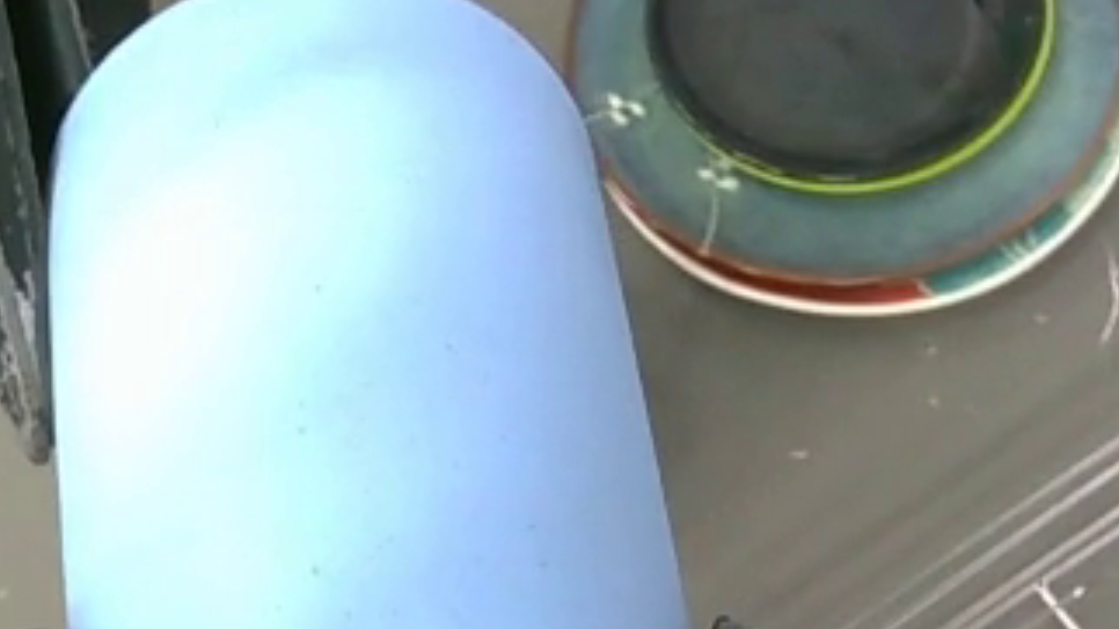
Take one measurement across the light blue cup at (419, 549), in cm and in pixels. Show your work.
Actual span ≈ 6.2 cm
Edges: (68, 574), (668, 533)
Apparent span = sqrt((668 - 68)^2 + (574 - 533)^2) = 601 px
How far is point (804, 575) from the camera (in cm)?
51.0
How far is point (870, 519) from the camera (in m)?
0.511
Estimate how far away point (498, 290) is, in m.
0.146
